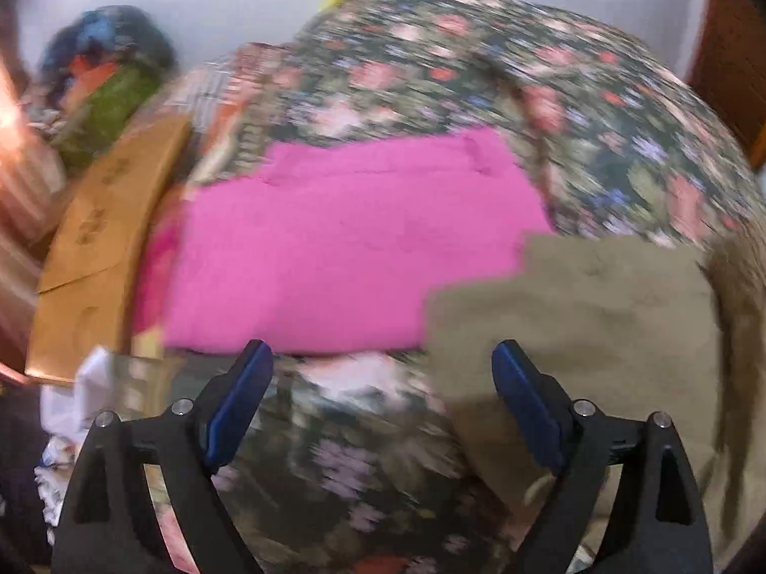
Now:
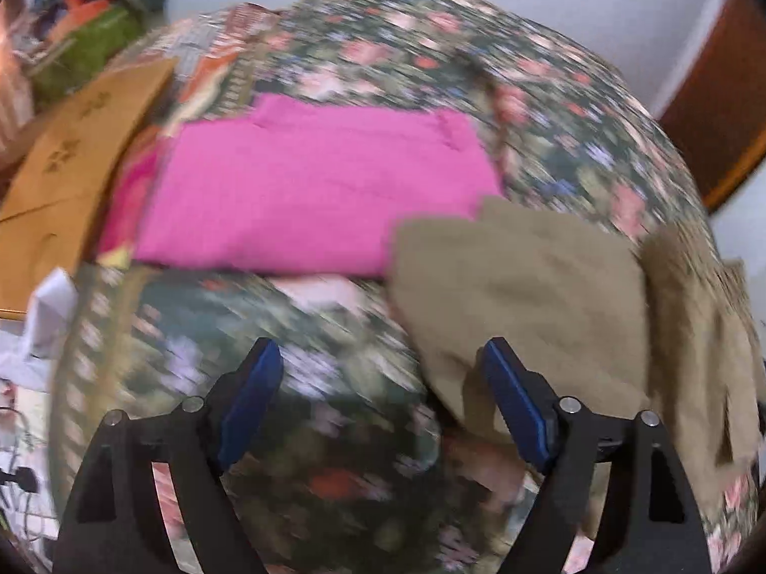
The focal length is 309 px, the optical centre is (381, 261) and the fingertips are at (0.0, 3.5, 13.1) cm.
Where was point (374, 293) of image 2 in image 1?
[415, 365]
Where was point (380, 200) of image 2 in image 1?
[412, 253]
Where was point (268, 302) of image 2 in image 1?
[298, 394]
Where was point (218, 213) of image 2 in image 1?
[238, 291]
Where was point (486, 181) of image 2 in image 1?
[531, 209]
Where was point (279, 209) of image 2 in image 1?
[303, 278]
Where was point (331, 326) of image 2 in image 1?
[367, 416]
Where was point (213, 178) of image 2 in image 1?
[229, 250]
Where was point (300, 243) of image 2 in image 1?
[329, 316]
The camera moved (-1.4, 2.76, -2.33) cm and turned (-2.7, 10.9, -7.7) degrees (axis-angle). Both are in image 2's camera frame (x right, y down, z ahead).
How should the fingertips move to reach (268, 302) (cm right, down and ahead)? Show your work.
Match in image 1: (298, 394)
Lens distortion: too large to triangulate
Depth by eye ~ 14.5 cm
Right of the camera ~ -5.6 cm
Down from the camera ~ 2.1 cm
From the fingertips = (right, down, depth) - fingertips = (-5.6, 2.1, 14.5) - (0.0, 3.5, 13.1) = (-5.6, -1.4, 1.4) cm
Between the fingers? no
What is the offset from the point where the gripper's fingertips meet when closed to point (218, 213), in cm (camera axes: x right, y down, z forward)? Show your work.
Match in image 1: (238, 291)
Lens distortion: too large to triangulate
Depth by eye ~ 17.2 cm
Right of the camera ~ -10.2 cm
Down from the camera ~ -2.9 cm
From the fingertips = (right, down, depth) - fingertips = (-10.2, -2.9, 17.2) - (0.0, 3.5, 13.1) = (-10.2, -6.4, 4.1) cm
Between the fingers? no
